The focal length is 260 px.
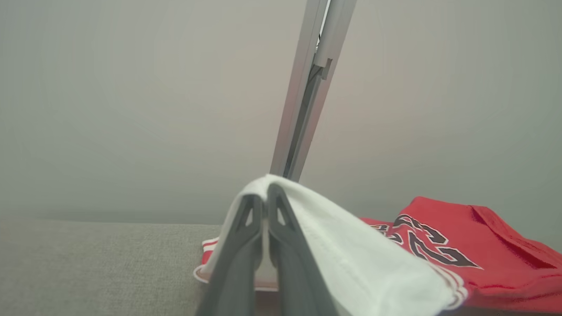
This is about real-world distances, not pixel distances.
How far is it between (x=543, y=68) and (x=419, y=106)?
0.255 meters

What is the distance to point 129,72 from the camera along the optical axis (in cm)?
39.1

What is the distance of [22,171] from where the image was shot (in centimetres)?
44.0

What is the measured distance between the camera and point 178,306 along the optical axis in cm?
16.9

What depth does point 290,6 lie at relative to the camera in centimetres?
38.6

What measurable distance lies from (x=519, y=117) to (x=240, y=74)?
592 mm

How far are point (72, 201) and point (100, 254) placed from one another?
40.7 cm

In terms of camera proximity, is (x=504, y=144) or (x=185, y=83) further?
(x=504, y=144)

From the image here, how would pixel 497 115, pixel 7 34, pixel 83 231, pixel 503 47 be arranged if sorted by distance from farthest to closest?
1. pixel 497 115
2. pixel 503 47
3. pixel 7 34
4. pixel 83 231

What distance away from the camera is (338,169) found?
0.564 m

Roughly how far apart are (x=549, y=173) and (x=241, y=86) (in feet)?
2.611

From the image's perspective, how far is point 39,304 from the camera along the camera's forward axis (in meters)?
0.147

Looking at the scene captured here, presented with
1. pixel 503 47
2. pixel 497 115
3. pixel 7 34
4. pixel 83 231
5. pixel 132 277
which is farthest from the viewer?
pixel 497 115

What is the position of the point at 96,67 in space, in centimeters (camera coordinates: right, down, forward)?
(-28.0, -13.8, 37.8)

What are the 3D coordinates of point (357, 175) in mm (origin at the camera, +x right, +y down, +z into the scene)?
(170, 40, 578)

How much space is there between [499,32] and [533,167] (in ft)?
1.265

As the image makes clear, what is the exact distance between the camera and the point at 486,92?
0.515 metres

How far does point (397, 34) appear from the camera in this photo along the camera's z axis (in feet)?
1.432

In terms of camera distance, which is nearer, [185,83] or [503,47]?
[185,83]

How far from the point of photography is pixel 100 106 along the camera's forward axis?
1.337 ft

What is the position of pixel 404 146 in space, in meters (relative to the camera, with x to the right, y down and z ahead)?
(0.261, -0.022, 0.554)

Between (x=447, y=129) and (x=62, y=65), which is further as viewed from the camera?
(x=447, y=129)

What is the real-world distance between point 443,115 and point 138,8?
56.7cm
